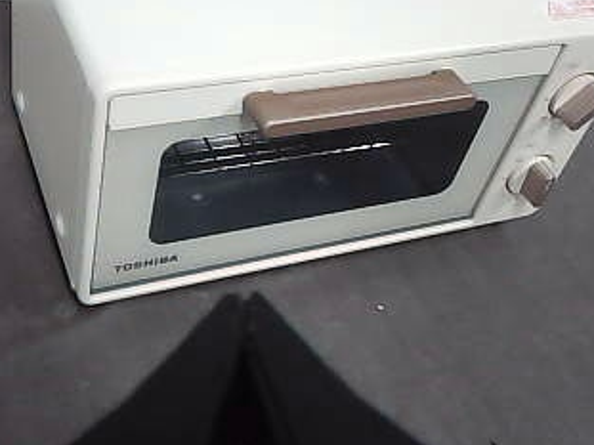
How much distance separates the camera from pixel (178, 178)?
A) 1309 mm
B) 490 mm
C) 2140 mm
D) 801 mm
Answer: B)
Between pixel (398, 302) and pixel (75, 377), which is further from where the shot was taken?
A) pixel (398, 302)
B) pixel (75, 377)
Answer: A)
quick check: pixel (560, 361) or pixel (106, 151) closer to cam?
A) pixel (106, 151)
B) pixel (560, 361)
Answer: A)
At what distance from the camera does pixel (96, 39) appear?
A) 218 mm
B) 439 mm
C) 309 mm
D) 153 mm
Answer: B)
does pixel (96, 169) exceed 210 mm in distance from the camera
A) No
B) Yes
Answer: B)
